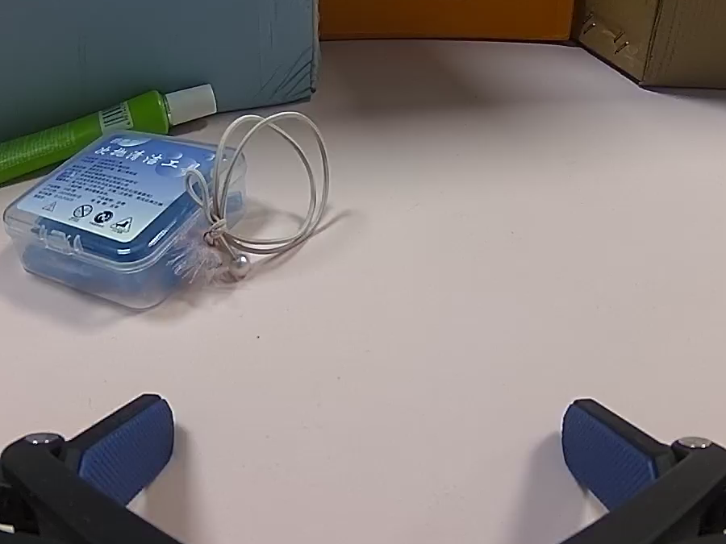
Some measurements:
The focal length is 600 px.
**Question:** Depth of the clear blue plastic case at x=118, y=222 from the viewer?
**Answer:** Looks like 18.4 cm.

